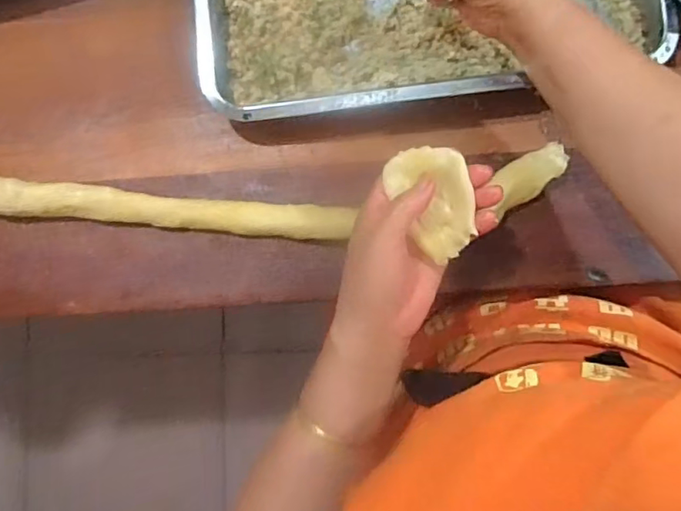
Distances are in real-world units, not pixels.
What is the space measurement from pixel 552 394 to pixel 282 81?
1.099 ft

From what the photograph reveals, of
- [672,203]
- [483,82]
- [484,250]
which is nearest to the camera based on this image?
[672,203]

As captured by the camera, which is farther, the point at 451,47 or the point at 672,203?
the point at 451,47

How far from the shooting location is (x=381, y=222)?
0.375 m

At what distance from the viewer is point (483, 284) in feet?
1.667

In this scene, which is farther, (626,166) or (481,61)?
(481,61)

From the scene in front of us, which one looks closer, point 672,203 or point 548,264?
point 672,203

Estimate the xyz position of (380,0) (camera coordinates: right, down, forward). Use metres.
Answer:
(0.037, -0.232, 0.504)

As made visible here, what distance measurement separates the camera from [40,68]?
0.515 meters

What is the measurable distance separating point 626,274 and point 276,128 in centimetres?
33.0

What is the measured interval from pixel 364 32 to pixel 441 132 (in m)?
0.113

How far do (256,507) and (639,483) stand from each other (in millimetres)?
259

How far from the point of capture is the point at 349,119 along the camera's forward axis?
50.7 cm

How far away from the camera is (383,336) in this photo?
0.382m

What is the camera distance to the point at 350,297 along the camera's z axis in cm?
38.2

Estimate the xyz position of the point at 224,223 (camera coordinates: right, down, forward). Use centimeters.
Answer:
(-10.2, -2.9, 49.2)

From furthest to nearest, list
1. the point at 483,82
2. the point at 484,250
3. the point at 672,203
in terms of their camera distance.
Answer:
the point at 484,250 → the point at 483,82 → the point at 672,203

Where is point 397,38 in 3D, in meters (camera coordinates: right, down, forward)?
(0.051, -0.192, 0.490)

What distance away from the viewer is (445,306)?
1.709ft

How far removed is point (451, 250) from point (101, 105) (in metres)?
0.346

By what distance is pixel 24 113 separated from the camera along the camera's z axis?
520 mm

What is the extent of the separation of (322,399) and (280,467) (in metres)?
0.057

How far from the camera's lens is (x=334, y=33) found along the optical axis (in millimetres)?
491
